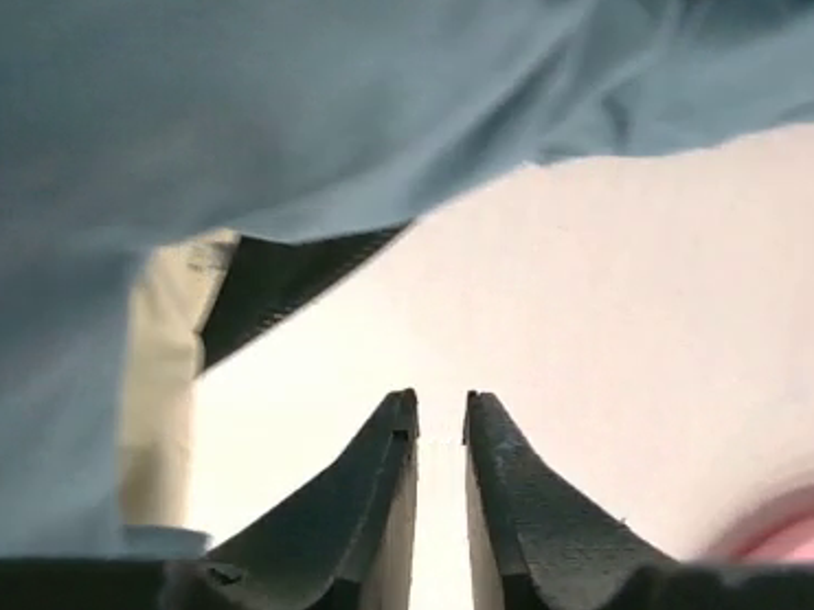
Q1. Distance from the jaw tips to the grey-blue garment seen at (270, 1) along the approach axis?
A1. 2.2 centimeters

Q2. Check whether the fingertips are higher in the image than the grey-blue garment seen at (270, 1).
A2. no

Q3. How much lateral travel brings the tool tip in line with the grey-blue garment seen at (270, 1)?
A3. 2.2 centimeters to the left

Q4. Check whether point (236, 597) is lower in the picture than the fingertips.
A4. yes

